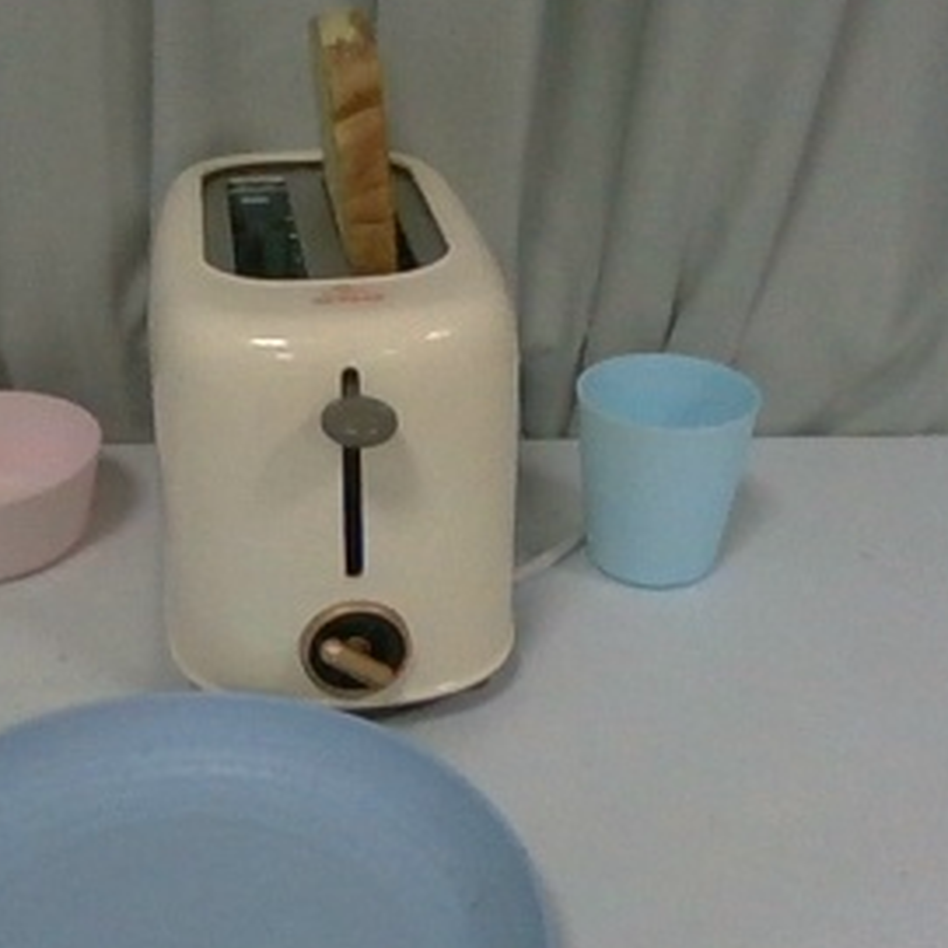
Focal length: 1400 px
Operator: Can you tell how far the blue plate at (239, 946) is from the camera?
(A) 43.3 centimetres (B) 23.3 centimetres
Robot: (A) 43.3 centimetres
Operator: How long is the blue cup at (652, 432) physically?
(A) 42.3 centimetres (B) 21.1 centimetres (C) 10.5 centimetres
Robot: (C) 10.5 centimetres
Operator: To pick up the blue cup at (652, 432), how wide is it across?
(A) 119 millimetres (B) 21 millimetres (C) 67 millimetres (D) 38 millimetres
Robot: (C) 67 millimetres
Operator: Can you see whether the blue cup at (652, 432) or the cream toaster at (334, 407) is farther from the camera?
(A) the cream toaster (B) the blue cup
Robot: (B) the blue cup
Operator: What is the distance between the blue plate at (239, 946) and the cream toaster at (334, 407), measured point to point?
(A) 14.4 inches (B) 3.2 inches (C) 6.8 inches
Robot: (C) 6.8 inches
